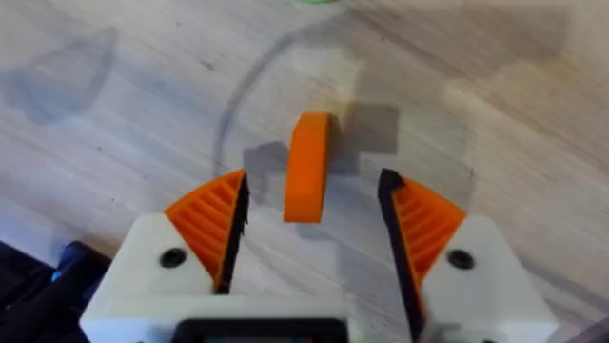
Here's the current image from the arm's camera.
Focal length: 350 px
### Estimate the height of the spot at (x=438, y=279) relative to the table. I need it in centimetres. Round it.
15

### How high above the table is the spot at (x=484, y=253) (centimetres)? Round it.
13

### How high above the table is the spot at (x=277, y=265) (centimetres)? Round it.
0

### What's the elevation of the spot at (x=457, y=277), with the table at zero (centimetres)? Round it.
15

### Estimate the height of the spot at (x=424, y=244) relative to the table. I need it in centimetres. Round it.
13

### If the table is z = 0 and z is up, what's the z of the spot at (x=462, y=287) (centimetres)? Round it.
15

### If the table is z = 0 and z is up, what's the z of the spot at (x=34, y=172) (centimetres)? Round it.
0

